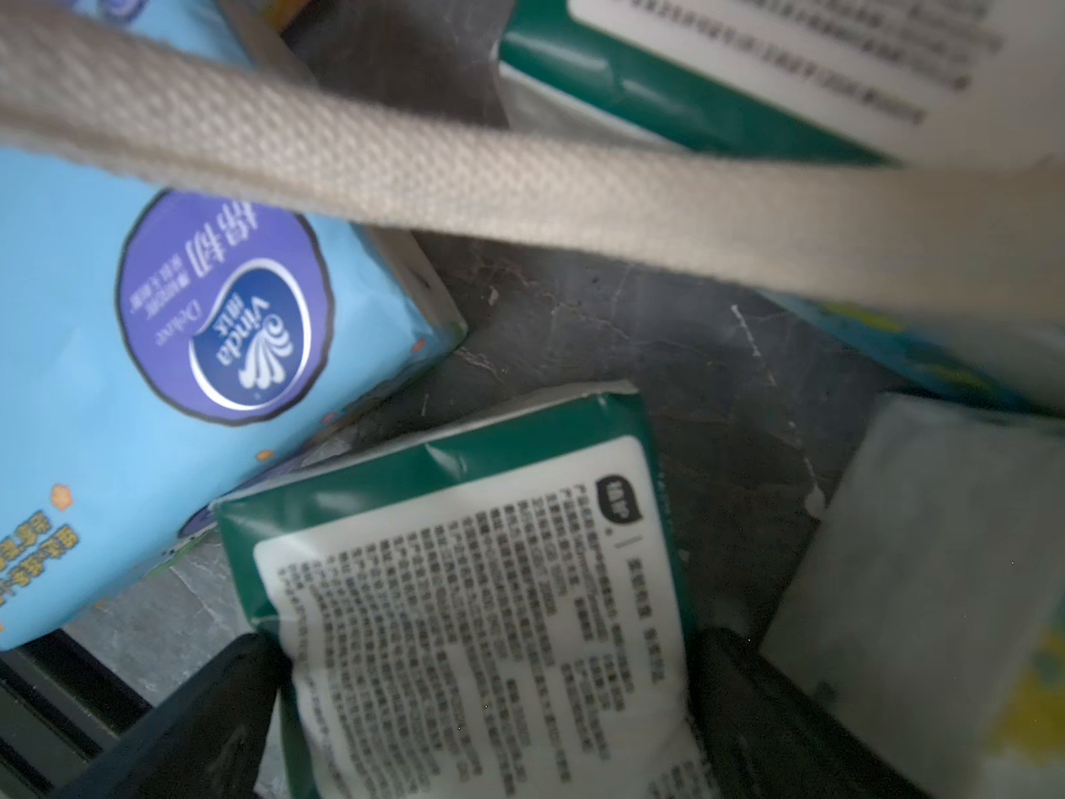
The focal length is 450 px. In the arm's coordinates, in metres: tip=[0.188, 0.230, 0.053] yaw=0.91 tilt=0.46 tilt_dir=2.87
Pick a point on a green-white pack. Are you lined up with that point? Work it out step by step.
Green-white pack: at (482, 588)
Spot straight below the gripper: (487, 653)
Offset right in the picture ≈ 0.000 m
Offset up in the picture ≈ 0.016 m
Picture right, in the arm's axes = (cos(yaw), sin(yaw)) = (cos(0.91), sin(0.91)) = (0.614, 0.790)
Picture up, in the arm's axes = (-sin(yaw), cos(yaw)) = (-0.790, 0.614)
Move = offset right × picture right + offset up × picture up = 0.000 × (0.614, 0.790) + 0.016 × (-0.790, 0.614) = (-0.013, 0.010) m
Target = tip + move = (0.188, 0.230) + (-0.013, 0.010) = (0.175, 0.240) m
Length of the move = √((-0.013)² + 0.010²) = 0.016 m
Lined up (within 0.02 m)? 0.016 < 0.02, so yes
